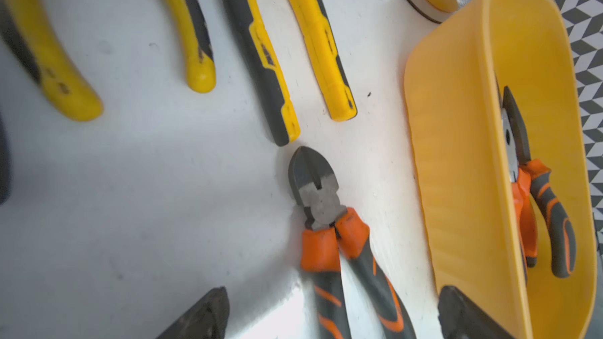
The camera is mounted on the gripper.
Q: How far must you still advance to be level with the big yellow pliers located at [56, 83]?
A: about 0.5 in
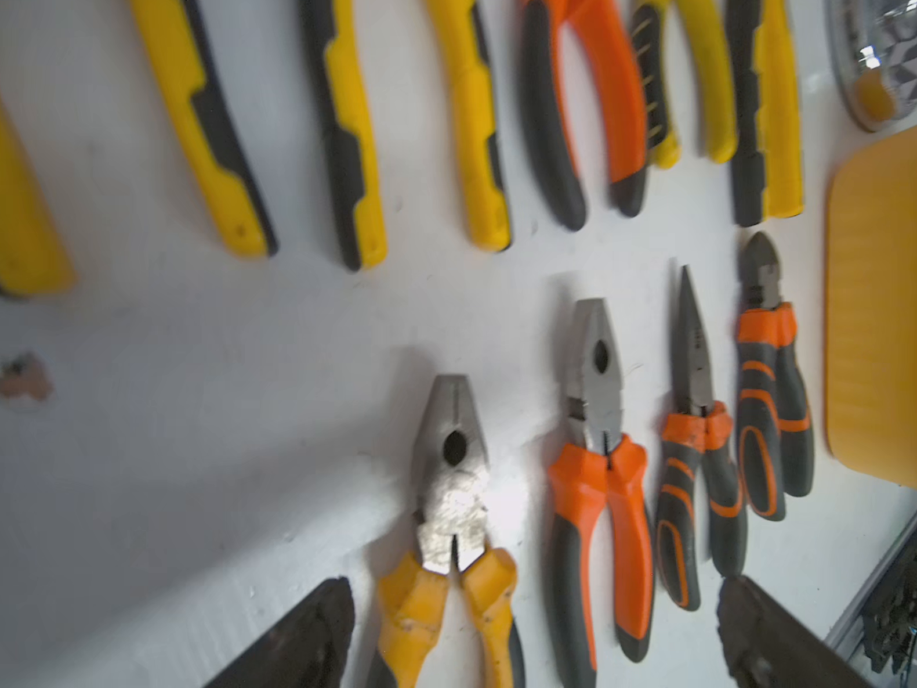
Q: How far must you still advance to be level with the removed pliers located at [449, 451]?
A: about 1.7 in
